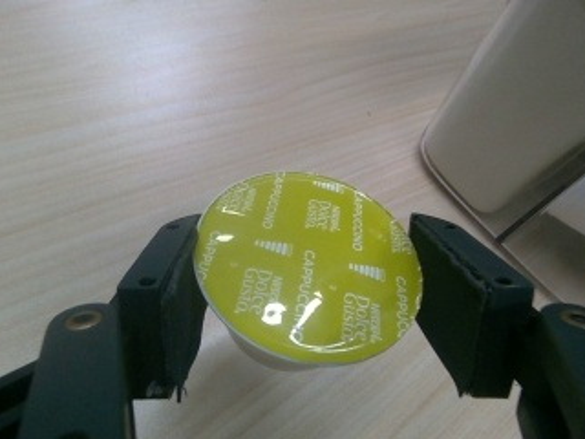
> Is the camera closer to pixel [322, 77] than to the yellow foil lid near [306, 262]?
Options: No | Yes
No
